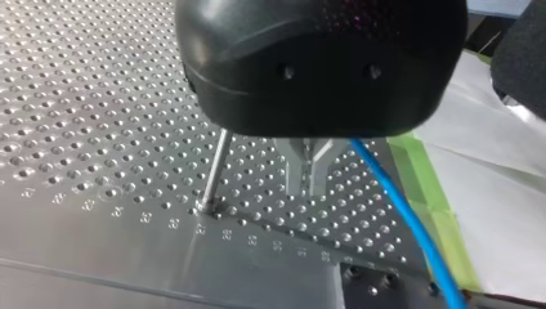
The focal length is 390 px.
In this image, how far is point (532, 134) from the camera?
0.68 meters

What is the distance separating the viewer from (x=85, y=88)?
0.37m

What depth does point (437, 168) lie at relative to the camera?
460 millimetres

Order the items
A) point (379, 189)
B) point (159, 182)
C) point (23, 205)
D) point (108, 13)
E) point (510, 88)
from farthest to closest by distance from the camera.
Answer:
point (510, 88)
point (108, 13)
point (379, 189)
point (159, 182)
point (23, 205)

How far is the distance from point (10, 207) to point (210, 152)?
15.6 cm

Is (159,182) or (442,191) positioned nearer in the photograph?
(159,182)

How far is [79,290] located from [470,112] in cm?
62.6

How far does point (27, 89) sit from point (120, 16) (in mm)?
193

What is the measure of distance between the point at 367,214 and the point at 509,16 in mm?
704

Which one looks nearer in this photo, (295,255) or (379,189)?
(295,255)

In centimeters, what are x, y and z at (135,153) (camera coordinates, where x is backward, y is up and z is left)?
(-32.7, 1.1, 11.8)

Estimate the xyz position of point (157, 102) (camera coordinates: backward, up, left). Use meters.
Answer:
(-0.386, 0.064, 0.118)

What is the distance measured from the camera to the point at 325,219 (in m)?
0.34

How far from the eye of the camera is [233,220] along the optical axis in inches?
12.12

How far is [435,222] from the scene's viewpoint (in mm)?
385

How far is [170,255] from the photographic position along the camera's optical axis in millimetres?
269

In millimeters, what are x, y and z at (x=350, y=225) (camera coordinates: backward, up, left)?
(-345, -52, -65)

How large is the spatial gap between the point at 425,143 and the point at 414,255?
7.79 inches

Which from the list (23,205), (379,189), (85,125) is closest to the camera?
(23,205)

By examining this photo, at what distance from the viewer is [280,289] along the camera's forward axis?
0.28 m

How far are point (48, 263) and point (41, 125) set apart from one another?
132mm

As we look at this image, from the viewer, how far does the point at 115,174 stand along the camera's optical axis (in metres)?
0.30
